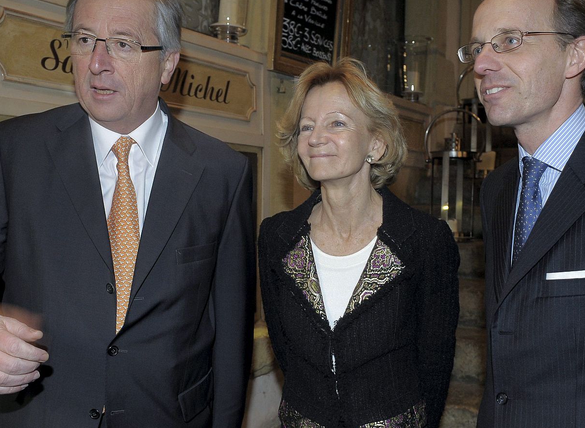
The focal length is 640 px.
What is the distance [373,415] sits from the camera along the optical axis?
1734 millimetres

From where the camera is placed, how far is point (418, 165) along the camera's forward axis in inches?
232

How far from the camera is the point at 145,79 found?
1720 millimetres

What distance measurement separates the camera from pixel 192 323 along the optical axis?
1697 millimetres

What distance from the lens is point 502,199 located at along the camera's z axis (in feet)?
5.63

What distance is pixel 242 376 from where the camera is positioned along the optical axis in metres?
1.87

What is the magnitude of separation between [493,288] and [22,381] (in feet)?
3.64

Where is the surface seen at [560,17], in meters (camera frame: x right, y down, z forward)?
(0.66, -0.48, 1.57)

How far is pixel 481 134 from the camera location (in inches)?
231

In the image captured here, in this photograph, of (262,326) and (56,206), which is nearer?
(56,206)

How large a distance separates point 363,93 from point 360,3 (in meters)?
3.63

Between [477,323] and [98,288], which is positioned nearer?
[98,288]

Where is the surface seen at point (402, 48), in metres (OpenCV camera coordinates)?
(0.97, -1.46, 5.67)

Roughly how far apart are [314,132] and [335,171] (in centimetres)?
15

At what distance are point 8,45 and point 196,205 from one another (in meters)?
1.13

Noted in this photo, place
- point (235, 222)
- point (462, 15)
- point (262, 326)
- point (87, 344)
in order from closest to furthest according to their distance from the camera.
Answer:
1. point (87, 344)
2. point (235, 222)
3. point (262, 326)
4. point (462, 15)

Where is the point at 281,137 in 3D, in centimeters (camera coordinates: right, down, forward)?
(-4, -26, 219)

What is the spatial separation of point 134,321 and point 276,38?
2.52 m

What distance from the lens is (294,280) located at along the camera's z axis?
6.26 ft

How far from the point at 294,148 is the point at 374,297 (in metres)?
0.63

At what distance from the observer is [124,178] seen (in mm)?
1658

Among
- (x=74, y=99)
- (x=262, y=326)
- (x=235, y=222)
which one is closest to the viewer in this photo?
(x=235, y=222)
